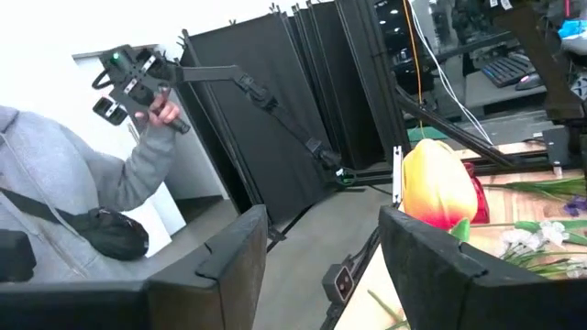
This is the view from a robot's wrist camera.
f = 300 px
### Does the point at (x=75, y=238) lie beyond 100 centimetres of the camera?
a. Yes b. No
b.

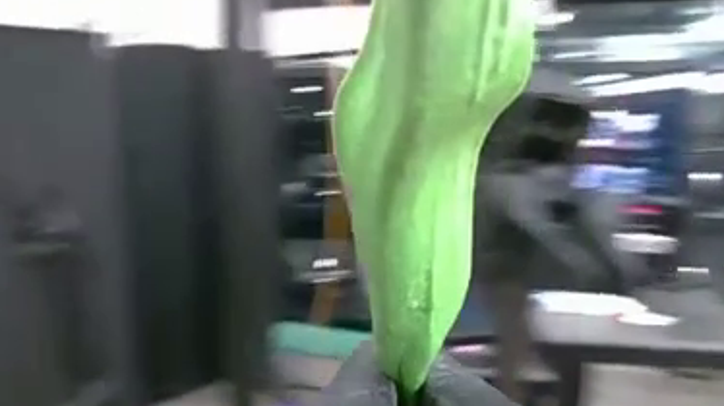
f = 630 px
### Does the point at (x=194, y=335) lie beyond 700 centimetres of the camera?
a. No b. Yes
a.

